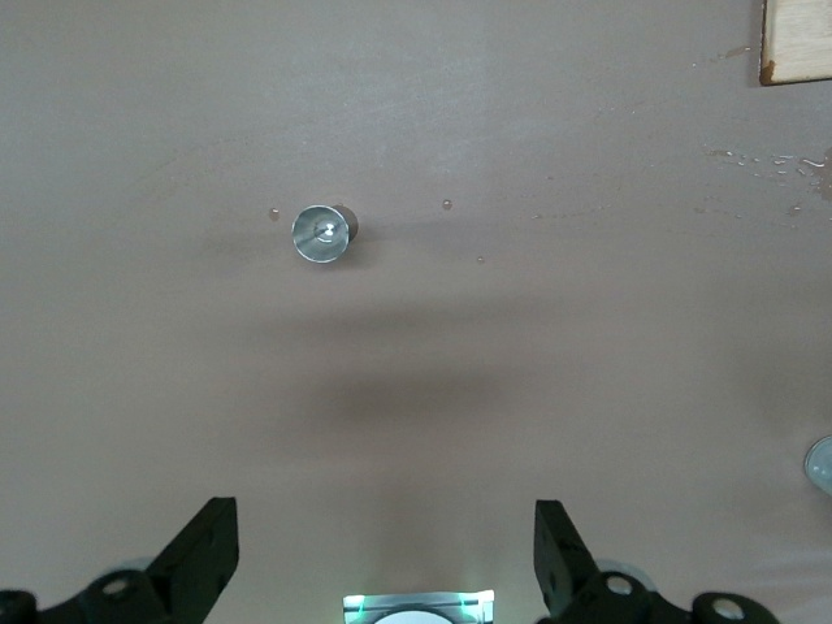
The distance from the gripper fingertips to the small steel jigger at (323, 234) is what?
Options: 302 millimeters | 145 millimeters
302 millimeters
